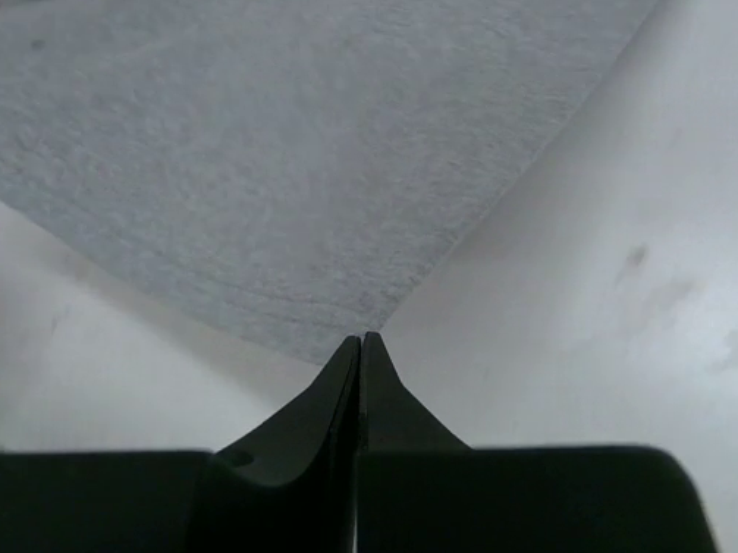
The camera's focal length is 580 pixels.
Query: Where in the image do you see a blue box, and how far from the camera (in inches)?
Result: There isn't a blue box in this view.
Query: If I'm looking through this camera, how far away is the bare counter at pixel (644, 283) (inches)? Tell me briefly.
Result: 13.7 inches.
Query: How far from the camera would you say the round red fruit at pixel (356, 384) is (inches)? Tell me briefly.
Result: I can't find the round red fruit in this picture.
